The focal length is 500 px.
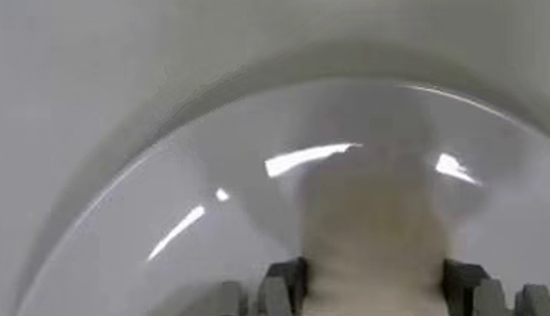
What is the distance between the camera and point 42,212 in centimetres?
25.2

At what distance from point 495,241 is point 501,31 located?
0.11 metres

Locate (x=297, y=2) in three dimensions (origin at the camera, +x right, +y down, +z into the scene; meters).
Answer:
(0.012, -0.077, 0.249)

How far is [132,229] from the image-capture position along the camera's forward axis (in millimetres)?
232

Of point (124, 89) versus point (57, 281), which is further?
point (124, 89)

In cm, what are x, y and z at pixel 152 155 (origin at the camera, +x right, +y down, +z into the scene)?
(-5.2, -0.1, 22.7)

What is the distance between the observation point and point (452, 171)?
0.23 metres

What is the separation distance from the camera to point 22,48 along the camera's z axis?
25.4cm

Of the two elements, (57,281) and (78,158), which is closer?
(57,281)

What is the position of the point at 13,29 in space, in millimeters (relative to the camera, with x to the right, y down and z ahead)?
(-121, -60, 254)

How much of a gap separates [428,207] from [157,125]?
13.6 centimetres

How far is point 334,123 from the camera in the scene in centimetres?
22.9

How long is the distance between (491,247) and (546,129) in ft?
0.23

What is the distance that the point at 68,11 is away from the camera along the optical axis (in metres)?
0.25

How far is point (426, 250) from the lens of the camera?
24.8cm

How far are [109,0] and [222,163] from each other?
9.8 centimetres

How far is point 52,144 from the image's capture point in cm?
25.3

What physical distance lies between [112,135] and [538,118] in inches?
8.41

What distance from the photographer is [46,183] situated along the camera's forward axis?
25.3cm

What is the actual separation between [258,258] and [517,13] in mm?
182

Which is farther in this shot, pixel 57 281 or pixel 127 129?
pixel 127 129
